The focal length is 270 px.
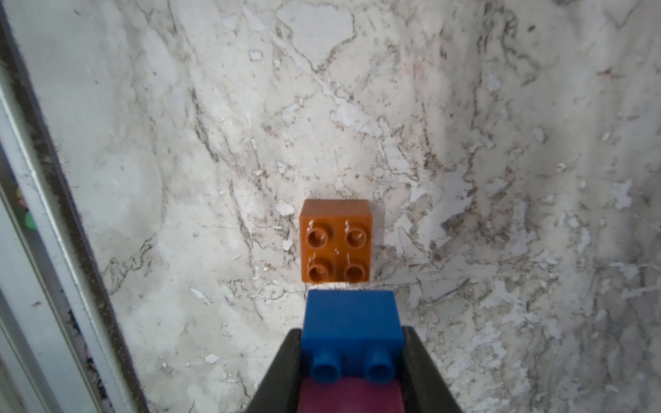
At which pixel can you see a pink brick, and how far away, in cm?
[348, 398], 7.7 cm

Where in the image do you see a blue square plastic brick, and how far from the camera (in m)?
(353, 311), 0.088 m

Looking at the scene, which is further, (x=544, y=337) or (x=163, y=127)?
(x=544, y=337)

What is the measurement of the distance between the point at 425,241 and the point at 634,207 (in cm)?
11.1

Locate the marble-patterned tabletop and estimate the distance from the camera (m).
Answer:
(497,122), 0.118 m

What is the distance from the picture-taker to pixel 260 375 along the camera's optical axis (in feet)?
0.562

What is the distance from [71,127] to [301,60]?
105 mm

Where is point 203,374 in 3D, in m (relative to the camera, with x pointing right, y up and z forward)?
(-0.077, -0.095, 0.171)

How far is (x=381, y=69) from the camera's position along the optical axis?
11.2cm

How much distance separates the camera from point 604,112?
116mm

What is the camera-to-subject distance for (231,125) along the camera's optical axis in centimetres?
12.1

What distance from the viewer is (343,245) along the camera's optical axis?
0.118 metres

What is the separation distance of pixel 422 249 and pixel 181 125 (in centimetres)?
12.9

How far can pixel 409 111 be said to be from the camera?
117 millimetres

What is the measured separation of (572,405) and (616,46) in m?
0.211

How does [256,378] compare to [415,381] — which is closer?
[415,381]

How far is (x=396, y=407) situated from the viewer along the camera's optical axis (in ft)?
0.210

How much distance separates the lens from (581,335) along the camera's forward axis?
0.160 meters

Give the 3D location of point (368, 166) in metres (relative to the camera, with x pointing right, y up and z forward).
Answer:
(0.018, 0.018, 0.126)

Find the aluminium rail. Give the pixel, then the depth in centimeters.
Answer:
(44, 188), 13.0 centimeters

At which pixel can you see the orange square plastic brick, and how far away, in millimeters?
(335,241), 117 millimeters

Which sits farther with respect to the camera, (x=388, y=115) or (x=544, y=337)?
(x=544, y=337)
